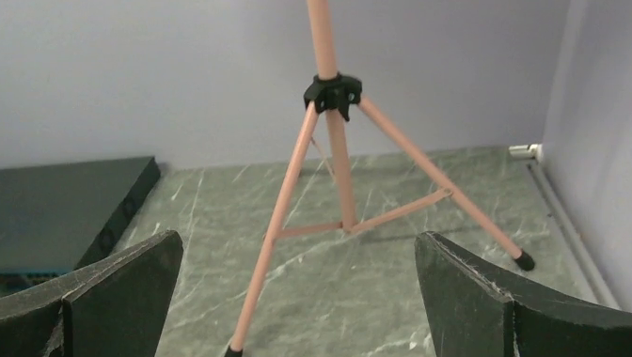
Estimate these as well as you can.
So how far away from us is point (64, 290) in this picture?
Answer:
Approx. 8.8 cm
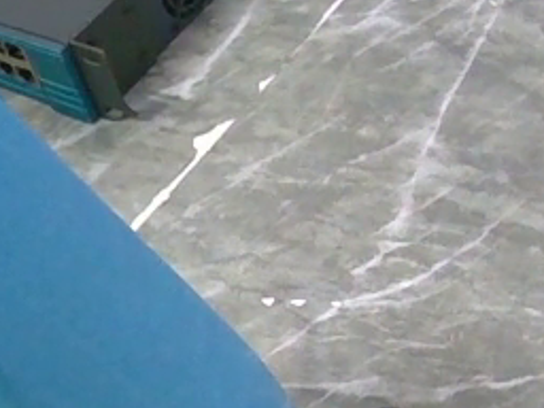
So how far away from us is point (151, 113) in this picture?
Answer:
Approx. 41.3 cm
